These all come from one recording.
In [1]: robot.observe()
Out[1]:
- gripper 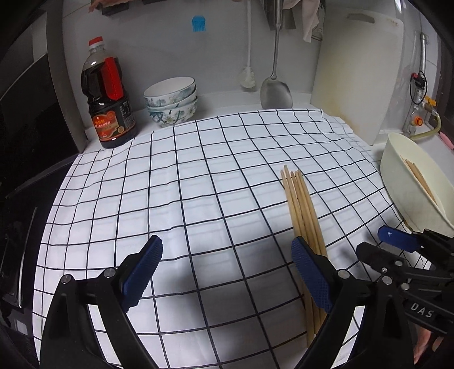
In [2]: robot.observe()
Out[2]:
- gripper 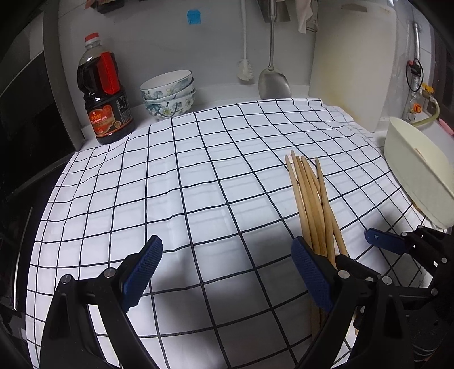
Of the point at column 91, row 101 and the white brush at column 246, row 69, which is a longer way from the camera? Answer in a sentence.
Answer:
Of the point at column 91, row 101 and the white brush at column 246, row 69, the more remote from the camera is the white brush at column 246, row 69.
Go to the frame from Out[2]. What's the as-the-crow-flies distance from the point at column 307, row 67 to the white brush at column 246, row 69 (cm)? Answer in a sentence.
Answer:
Taking depth into account, the point at column 307, row 67 and the white brush at column 246, row 69 are 24.1 cm apart.
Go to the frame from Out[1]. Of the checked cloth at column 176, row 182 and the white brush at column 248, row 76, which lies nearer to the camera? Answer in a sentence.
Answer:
Out of the checked cloth at column 176, row 182 and the white brush at column 248, row 76, closest to the camera is the checked cloth.
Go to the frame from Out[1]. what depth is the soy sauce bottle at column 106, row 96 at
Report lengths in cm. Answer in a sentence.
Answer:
The estimated depth of the soy sauce bottle at column 106, row 96 from the camera is 25.6 cm.
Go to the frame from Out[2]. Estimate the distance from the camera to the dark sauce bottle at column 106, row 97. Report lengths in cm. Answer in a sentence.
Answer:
The range from the camera to the dark sauce bottle at column 106, row 97 is 25.0 cm.
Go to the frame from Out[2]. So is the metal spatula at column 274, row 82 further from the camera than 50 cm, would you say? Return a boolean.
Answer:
false
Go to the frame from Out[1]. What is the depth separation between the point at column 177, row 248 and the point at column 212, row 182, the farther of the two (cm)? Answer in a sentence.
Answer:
The front-to-back separation from the point at column 177, row 248 back to the point at column 212, row 182 is 7.1 cm.
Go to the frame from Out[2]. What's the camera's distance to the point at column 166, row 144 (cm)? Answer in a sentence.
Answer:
The distance between the lens and the point at column 166, row 144 is 28.1 cm.
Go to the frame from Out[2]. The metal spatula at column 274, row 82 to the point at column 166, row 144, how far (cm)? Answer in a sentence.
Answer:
The distance separating the metal spatula at column 274, row 82 and the point at column 166, row 144 is roughly 30.3 cm.
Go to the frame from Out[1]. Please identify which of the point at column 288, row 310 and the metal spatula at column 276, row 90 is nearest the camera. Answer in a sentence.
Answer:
In the depth comparison of the point at column 288, row 310 and the metal spatula at column 276, row 90, the closer one is the point at column 288, row 310.
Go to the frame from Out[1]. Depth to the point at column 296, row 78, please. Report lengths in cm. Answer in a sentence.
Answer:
From where the picture was taken, the point at column 296, row 78 is about 45.0 cm away.
